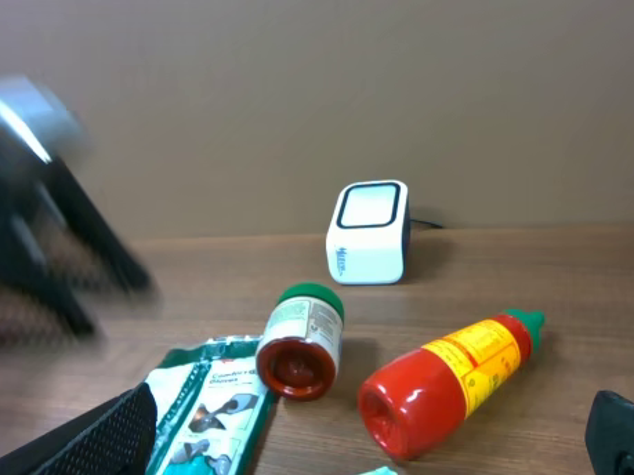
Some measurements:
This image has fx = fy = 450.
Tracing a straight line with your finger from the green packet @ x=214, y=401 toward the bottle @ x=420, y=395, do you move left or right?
Right

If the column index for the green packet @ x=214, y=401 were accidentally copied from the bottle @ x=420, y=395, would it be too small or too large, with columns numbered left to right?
Too large

